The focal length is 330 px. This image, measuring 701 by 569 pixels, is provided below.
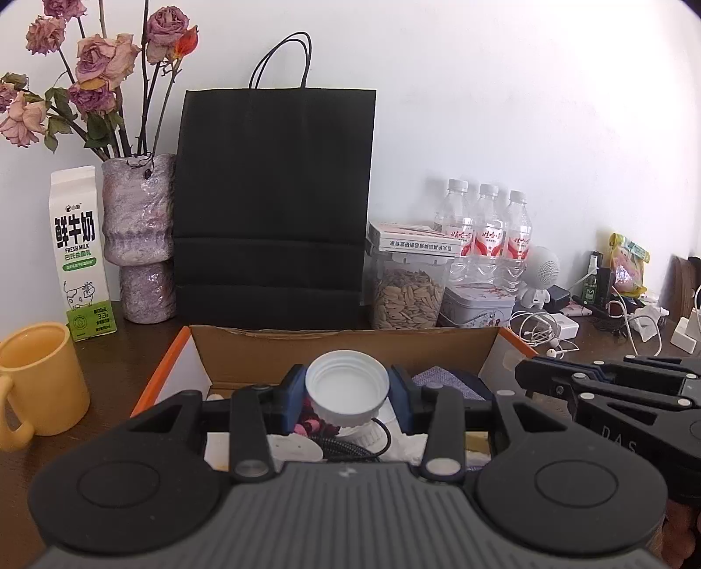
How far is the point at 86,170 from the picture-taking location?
0.313 metres

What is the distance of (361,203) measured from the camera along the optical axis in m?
0.394

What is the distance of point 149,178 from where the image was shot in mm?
349

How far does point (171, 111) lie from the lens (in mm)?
405

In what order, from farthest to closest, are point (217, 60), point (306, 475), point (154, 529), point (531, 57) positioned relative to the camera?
point (531, 57)
point (217, 60)
point (306, 475)
point (154, 529)

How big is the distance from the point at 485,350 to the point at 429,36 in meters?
0.513

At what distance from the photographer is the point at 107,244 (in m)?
0.361

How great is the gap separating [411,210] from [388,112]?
0.169 metres

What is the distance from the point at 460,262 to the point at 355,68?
0.362m

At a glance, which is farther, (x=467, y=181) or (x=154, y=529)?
(x=467, y=181)

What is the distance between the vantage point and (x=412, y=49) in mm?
430

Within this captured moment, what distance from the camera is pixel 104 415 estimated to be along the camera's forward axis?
0.236 m

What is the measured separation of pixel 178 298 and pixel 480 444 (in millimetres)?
404

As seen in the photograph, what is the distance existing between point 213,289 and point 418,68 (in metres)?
0.475

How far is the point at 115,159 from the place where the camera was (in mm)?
319

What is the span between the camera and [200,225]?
15.27 inches

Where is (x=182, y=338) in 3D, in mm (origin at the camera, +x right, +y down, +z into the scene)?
(-145, 40, 260)

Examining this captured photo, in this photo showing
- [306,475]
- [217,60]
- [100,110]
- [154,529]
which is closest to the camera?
[154,529]

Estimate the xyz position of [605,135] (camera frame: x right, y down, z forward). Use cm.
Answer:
(59.9, -36.6, 51.8)

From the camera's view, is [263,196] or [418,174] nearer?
[263,196]

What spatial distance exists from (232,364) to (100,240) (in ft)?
0.849

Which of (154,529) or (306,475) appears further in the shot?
(306,475)

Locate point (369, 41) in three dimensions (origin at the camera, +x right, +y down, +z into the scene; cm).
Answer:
(3.5, -41.0, 41.9)
